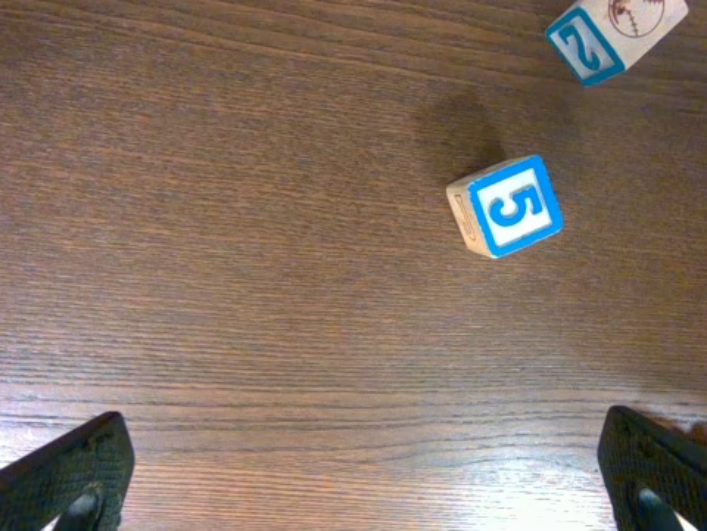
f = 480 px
How far into the scene is the point at (x=81, y=61), counting from the camera?
1. 188 mm 2. 360 mm
Answer: 1.
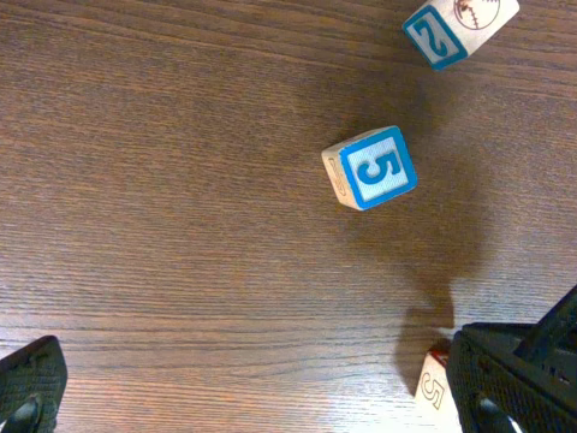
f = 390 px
How far into the scene is the point at (x=404, y=360), counting from the camera?
1. 105 mm 2. 229 mm
Answer: 2.
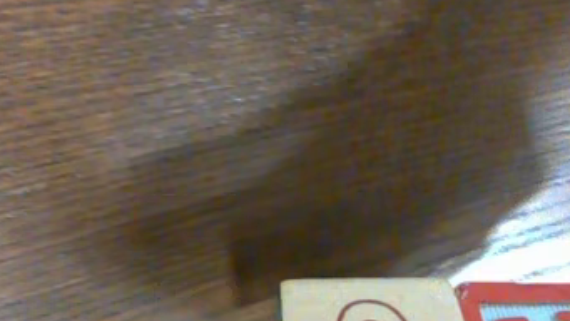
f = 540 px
How far into the scene is the point at (x=186, y=149), counting from the camera?
1. 62 mm 2. 144 mm 3. 94 mm
Answer: 3.
